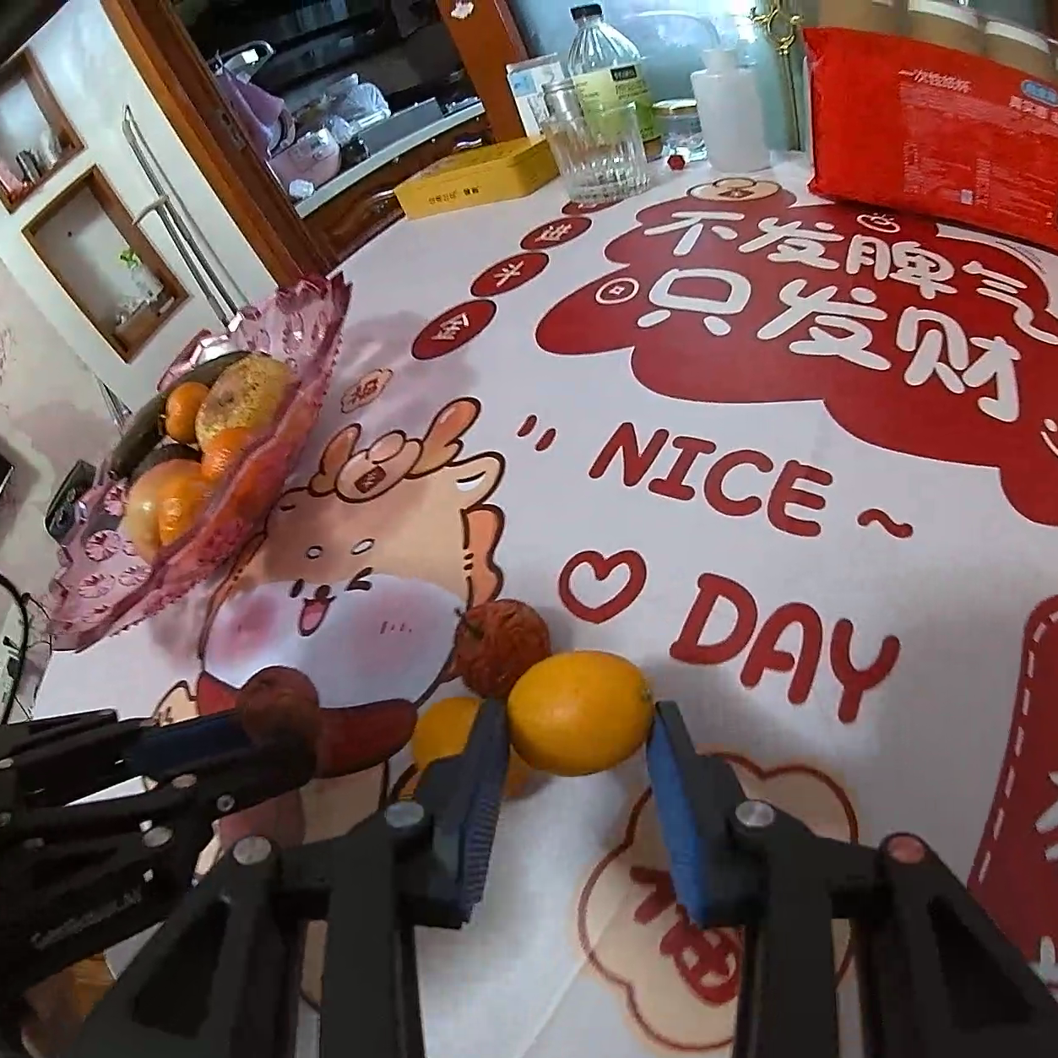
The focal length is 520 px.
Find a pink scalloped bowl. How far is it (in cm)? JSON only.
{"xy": [301, 329], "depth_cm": 28.1}
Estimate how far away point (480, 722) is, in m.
0.111
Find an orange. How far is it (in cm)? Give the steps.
Location: (582, 710)
Edges: (509, 722), (652, 702)
Apparent size = sqrt((652 - 509)^2 + (722 - 702)^2) = 144 px
Physical size: about 3.3 cm
Distance from the camera = focal length * physical size / apparent size = 520 * 3.3 / 144 = 11.9 cm
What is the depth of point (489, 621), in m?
0.155
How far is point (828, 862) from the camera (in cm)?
6.6
